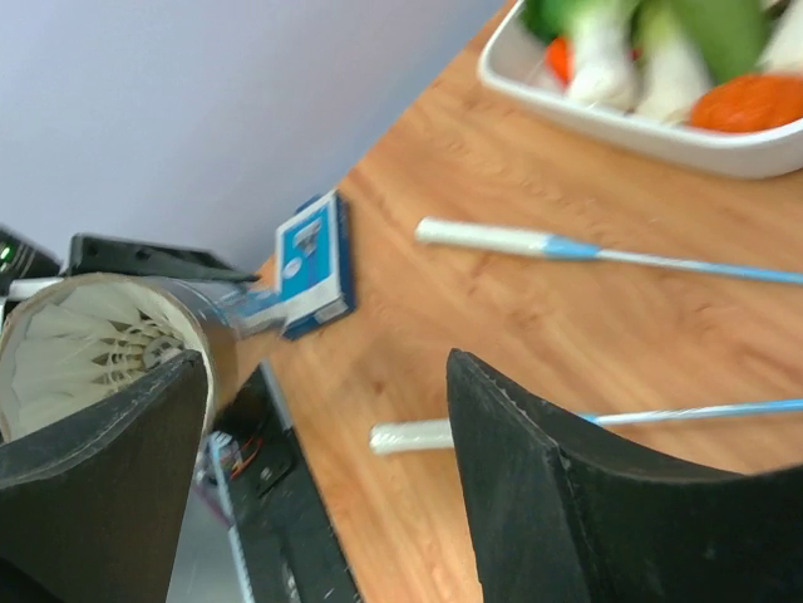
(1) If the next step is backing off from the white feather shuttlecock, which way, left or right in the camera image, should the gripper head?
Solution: right
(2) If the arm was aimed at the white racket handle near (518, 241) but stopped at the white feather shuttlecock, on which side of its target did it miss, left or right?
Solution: left
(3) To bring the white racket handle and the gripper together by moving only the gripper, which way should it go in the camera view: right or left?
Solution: right
